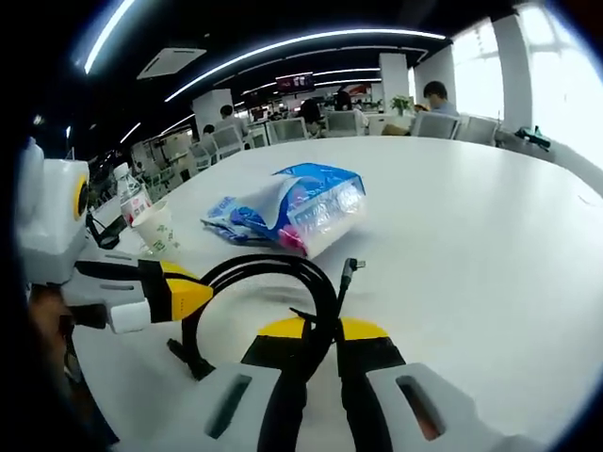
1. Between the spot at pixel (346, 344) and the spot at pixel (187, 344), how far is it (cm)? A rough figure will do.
13 cm
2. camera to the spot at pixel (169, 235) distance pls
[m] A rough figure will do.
0.24 m
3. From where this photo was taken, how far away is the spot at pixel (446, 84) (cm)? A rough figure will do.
294 cm
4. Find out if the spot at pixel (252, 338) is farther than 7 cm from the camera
yes
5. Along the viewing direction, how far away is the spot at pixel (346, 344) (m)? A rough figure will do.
0.08 m
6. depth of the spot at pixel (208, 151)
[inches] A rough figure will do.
131 in
